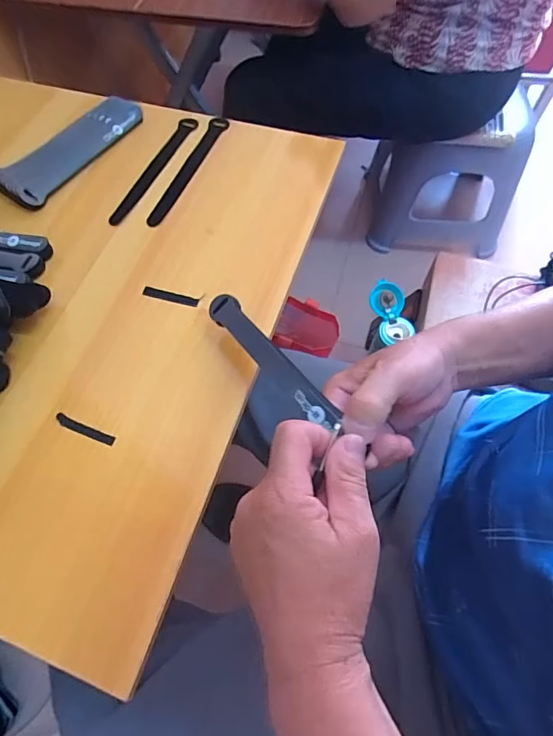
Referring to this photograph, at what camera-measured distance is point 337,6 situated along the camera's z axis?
593 millimetres

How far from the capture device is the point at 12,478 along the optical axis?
0.387 metres

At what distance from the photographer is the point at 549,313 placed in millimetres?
355

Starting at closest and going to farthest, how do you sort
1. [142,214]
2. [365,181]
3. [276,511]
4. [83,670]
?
[276,511], [83,670], [142,214], [365,181]

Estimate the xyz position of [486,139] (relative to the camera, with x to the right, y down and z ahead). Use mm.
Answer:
(392, -430, 825)

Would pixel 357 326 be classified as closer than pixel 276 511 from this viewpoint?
No

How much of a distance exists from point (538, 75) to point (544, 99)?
7.0 centimetres

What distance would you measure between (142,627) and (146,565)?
0.041m

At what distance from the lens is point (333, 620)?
240 mm

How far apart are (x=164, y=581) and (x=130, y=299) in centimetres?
26.4

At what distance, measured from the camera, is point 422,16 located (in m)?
0.652

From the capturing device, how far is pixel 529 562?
0.276 m

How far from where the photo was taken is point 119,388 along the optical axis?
41.7cm

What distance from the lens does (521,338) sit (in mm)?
353

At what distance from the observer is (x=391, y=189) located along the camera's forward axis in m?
1.084

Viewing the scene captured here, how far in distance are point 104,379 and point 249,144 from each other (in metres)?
0.352

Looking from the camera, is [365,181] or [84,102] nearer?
[84,102]

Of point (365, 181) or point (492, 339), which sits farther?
point (365, 181)

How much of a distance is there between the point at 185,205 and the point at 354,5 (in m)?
0.385

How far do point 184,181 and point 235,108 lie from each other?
1.088 feet

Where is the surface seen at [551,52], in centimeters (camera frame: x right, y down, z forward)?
(64.1, -74.1, 102.1)

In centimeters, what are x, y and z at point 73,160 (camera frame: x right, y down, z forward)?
(-25.7, -26.3, 53.8)

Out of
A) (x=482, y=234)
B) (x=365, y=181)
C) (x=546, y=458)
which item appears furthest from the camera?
(x=365, y=181)
